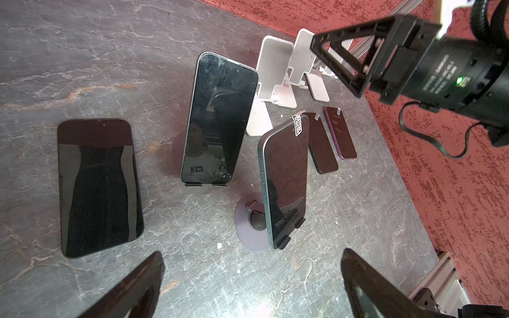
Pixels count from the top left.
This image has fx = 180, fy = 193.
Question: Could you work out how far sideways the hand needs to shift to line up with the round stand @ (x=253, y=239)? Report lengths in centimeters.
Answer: 0.4 centimeters right

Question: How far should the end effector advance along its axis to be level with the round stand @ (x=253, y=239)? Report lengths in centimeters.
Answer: 13.7 centimeters

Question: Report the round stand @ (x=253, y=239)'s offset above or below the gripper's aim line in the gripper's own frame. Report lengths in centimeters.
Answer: 14.5 centimeters down

